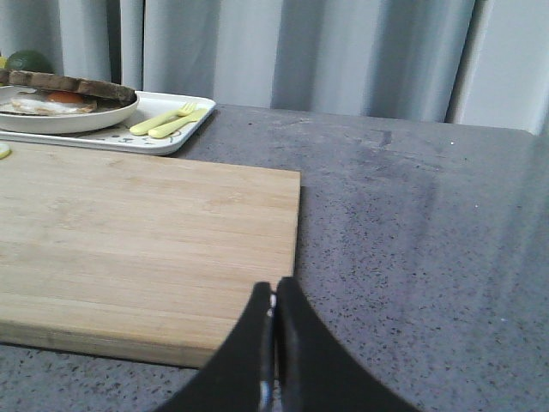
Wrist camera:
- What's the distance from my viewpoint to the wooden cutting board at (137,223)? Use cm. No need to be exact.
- around 30 cm
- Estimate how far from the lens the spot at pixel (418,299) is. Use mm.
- around 266 mm
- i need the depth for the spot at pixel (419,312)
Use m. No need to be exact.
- around 0.26 m
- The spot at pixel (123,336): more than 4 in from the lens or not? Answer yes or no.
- yes
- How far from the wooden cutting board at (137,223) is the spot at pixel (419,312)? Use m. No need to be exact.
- around 0.19 m
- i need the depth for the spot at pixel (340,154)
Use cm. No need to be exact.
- around 52 cm
